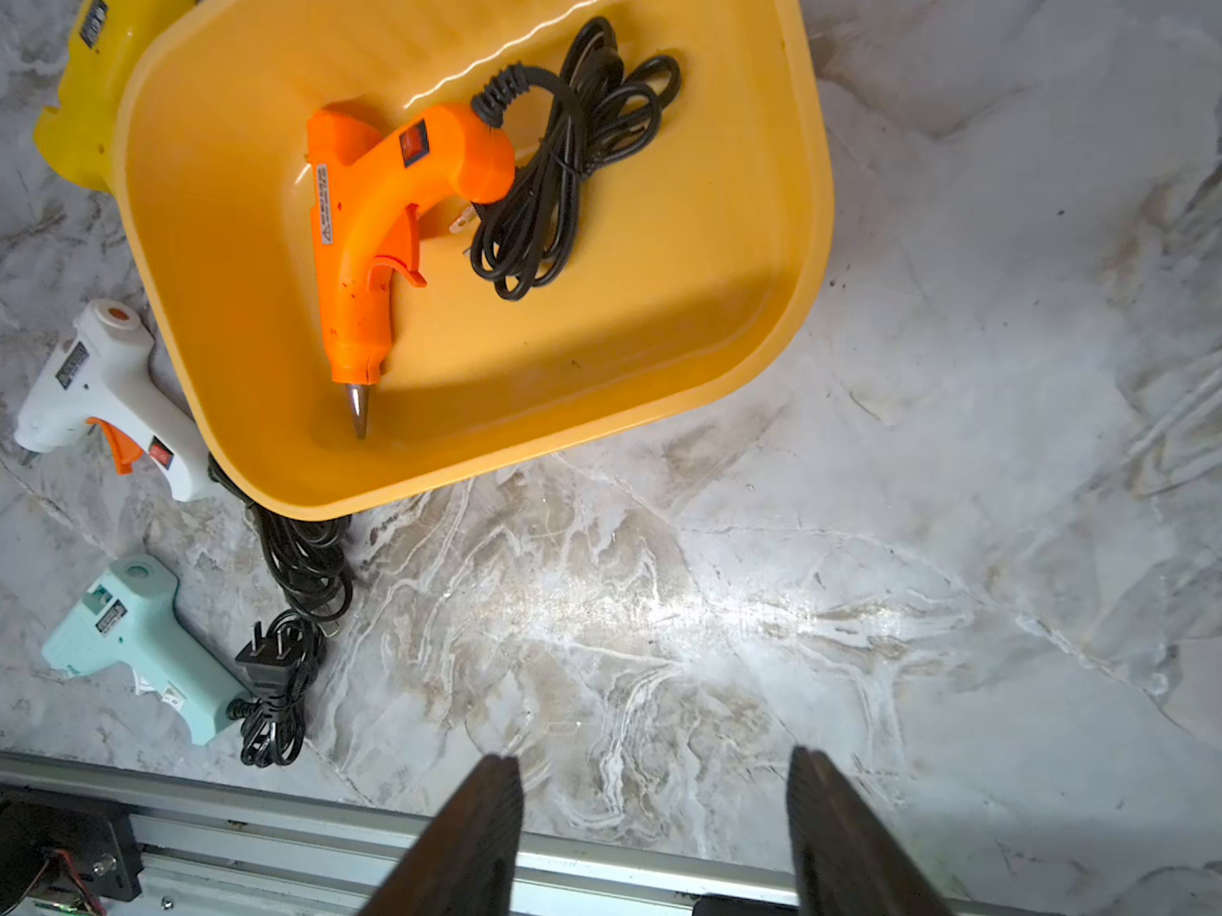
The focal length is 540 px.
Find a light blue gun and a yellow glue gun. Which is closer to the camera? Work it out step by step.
Light blue gun: at (118, 625), depth: about 30.9 cm
Yellow glue gun: at (107, 54), depth: about 23.4 cm
Compare the depths: 23.4 < 30.9
Answer: yellow glue gun
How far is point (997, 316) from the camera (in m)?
0.193
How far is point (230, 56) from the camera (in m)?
0.195
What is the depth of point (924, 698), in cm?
22.6
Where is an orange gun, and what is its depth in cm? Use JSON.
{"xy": [447, 154], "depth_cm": 17.9}
